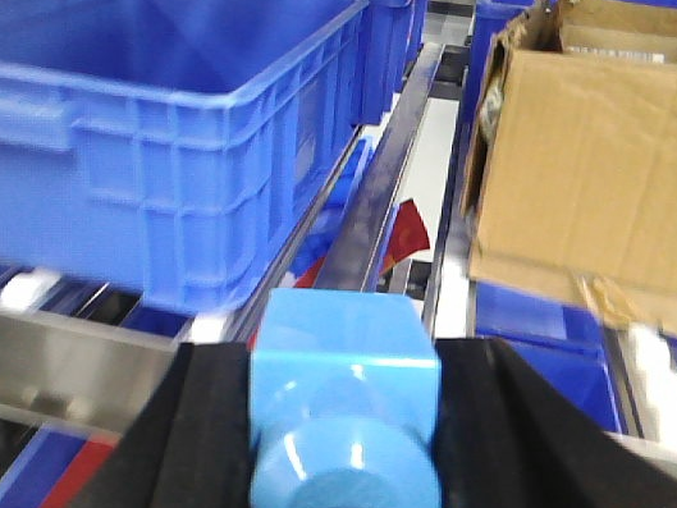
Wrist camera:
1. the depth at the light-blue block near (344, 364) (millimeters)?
100 mm
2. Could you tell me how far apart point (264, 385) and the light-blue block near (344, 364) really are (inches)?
0.5 in
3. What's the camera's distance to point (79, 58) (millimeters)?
733 mm
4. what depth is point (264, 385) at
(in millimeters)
100 mm
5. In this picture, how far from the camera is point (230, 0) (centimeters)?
78.2 cm
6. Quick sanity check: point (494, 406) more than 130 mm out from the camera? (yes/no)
no
